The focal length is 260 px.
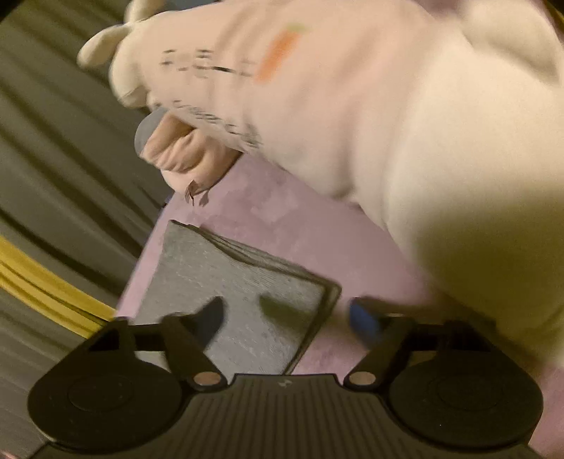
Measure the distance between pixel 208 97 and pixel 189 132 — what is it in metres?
0.184

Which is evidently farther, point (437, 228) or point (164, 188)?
point (164, 188)

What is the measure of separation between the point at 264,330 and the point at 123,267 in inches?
45.36

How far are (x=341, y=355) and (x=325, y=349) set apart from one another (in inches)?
0.49

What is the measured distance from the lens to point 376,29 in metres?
0.073

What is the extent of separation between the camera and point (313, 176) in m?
0.132

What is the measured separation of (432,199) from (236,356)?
17.9 cm

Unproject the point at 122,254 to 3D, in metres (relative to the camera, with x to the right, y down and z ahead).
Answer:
(-0.771, 0.064, 1.048)

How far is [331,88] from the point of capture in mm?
90

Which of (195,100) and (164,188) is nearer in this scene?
(195,100)

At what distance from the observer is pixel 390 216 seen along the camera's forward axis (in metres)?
0.108

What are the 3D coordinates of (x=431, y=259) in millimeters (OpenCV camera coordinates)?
(60, 8, 98)

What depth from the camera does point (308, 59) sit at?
91 millimetres

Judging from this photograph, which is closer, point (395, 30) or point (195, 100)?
point (395, 30)

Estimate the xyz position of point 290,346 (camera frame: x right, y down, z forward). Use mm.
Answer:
(1, 73, 170)

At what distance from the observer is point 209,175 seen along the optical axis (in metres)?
0.351

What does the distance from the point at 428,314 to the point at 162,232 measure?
484mm

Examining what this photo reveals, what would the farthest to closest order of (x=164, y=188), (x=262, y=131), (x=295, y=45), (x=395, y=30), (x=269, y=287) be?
(x=164, y=188) > (x=269, y=287) > (x=262, y=131) > (x=295, y=45) > (x=395, y=30)

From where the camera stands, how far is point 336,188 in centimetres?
12.9

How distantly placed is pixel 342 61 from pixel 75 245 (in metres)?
1.254

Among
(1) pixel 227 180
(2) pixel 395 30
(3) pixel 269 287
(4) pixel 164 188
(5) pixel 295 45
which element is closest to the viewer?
(2) pixel 395 30

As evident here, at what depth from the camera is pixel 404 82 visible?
0.072 meters

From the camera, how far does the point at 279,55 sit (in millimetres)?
101
